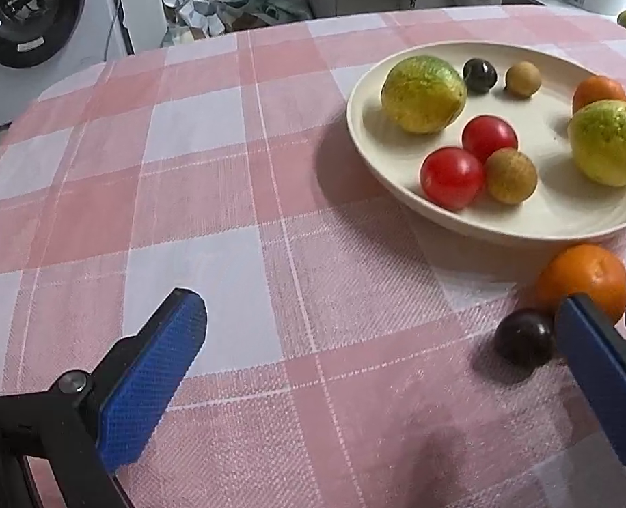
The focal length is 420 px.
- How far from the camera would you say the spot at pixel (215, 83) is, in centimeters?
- Estimated at 33.8 cm.
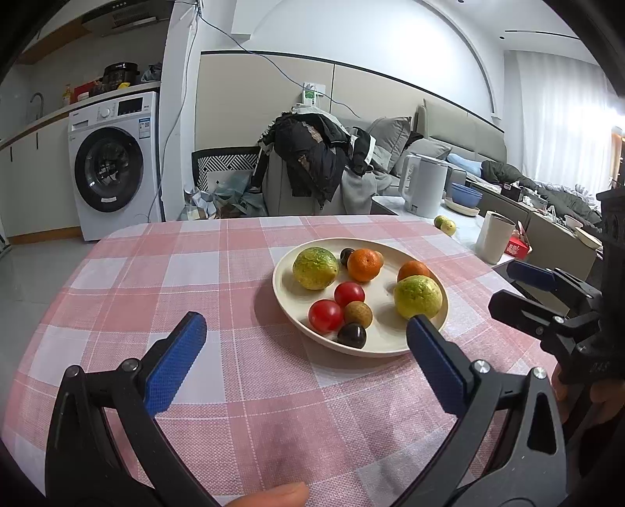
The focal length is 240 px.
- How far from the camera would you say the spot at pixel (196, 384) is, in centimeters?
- Estimated at 16.1 cm.
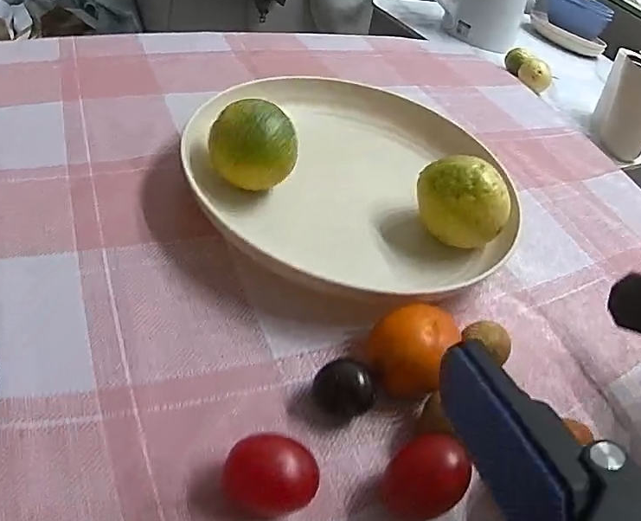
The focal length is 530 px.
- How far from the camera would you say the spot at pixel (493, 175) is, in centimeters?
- Estimated at 28.4 cm.
